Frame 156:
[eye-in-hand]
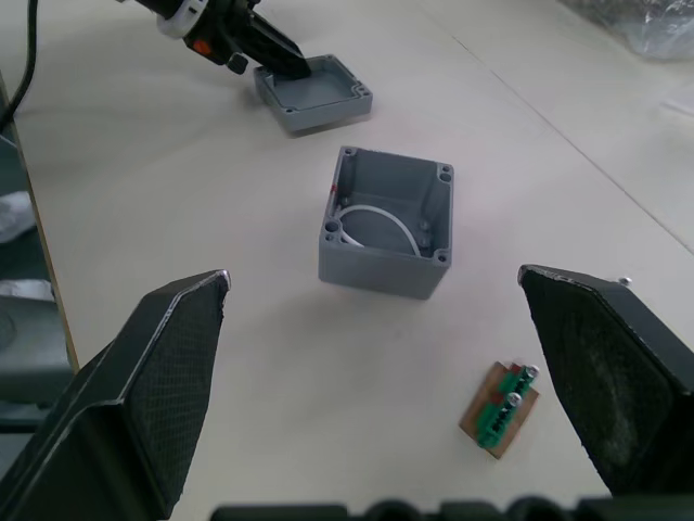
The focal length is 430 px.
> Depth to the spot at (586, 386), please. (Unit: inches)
Roughly 3 inches
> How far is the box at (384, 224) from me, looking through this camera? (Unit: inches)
Roughly 11 inches
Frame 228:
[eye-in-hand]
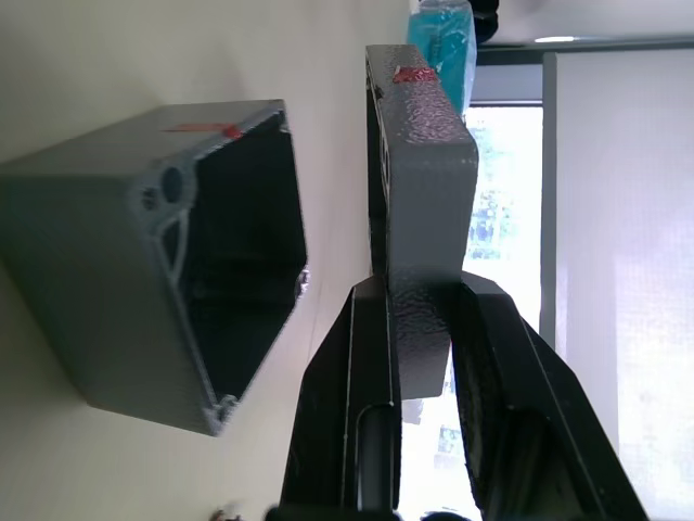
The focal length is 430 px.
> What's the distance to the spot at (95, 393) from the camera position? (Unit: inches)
Roughly 4 inches
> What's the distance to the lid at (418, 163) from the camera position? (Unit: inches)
Roughly 3 inches
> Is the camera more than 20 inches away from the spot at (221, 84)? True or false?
False
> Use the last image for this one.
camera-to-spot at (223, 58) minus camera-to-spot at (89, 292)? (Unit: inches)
Roughly 3 inches
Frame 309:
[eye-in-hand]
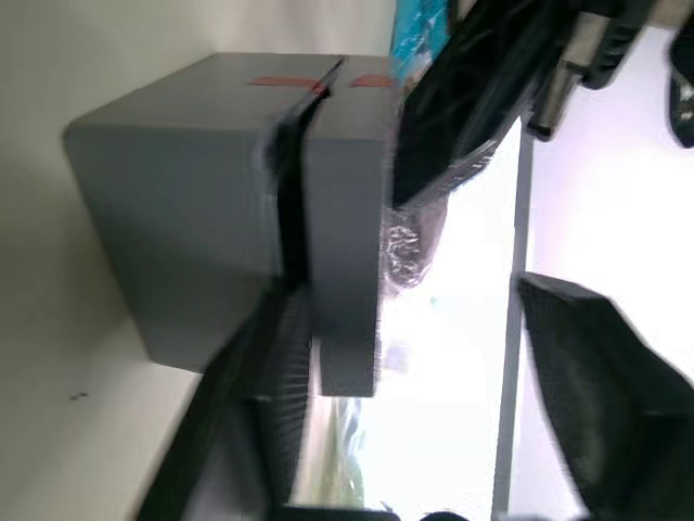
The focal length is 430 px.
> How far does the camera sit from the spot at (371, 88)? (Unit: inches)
Roughly 4 inches
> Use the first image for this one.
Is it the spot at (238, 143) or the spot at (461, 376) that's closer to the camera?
The spot at (461, 376)
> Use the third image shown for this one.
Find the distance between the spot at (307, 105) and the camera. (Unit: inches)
Roughly 4 inches
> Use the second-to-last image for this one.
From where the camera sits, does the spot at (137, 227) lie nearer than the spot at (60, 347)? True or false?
True
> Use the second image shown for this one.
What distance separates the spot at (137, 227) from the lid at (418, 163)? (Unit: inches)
Roughly 2 inches
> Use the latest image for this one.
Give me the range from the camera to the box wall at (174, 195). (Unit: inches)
Roughly 3 inches
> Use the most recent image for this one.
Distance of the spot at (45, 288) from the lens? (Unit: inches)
Roughly 3 inches
